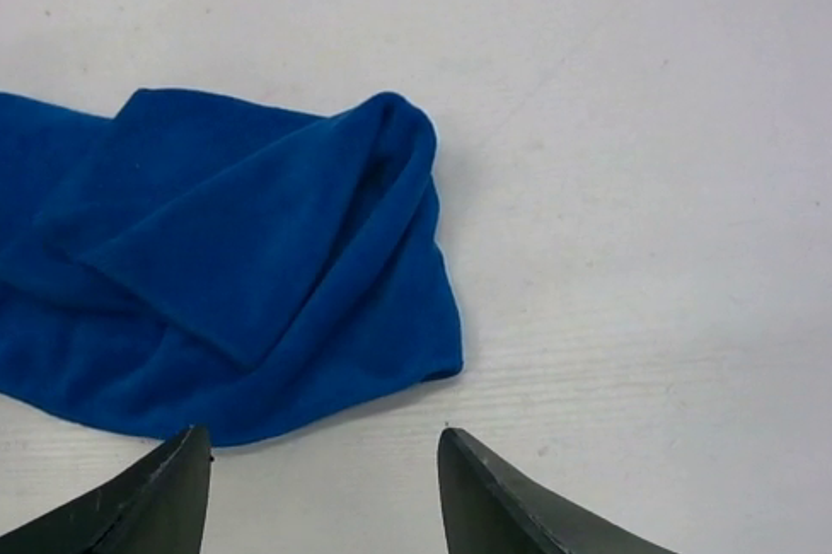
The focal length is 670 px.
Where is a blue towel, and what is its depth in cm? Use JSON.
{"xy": [219, 261], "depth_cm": 30.3}
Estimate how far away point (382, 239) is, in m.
0.30
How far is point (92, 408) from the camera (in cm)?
33.7
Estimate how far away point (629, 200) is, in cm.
31.4
